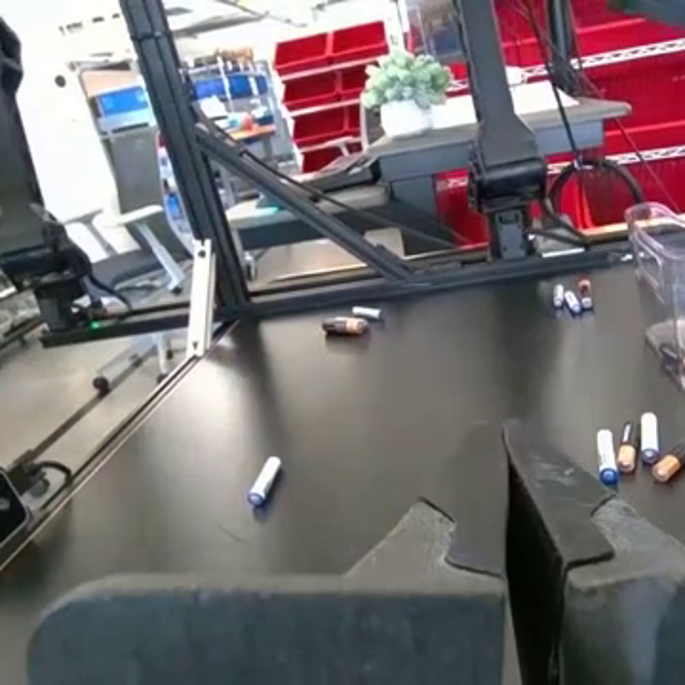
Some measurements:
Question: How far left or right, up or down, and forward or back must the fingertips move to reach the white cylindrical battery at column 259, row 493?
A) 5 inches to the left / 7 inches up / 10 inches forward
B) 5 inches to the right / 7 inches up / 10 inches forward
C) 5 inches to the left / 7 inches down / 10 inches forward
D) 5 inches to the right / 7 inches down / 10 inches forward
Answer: C) 5 inches to the left / 7 inches down / 10 inches forward

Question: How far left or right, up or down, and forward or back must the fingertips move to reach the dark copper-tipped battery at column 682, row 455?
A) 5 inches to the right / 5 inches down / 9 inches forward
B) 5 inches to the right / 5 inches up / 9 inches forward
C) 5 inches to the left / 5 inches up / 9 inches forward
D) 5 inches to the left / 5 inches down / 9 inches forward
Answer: A) 5 inches to the right / 5 inches down / 9 inches forward

